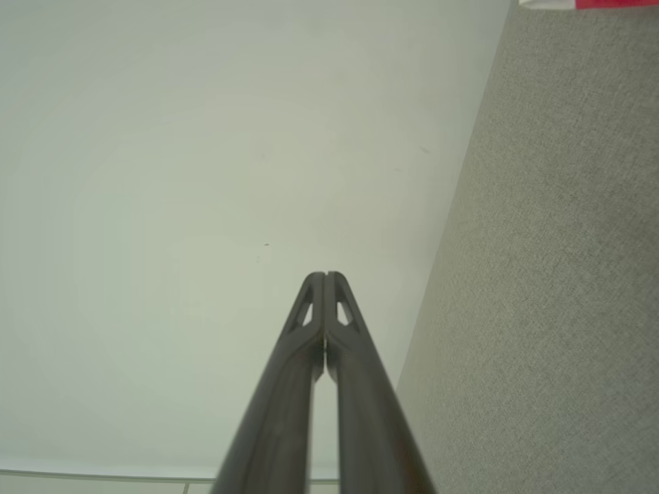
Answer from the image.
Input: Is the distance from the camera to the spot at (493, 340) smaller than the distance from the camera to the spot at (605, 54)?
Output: nope
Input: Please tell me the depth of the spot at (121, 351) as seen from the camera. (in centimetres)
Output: 75.3 cm
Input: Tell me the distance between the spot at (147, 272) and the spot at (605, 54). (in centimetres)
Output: 67.7 cm
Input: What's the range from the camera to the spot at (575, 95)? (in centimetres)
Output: 19.1 cm
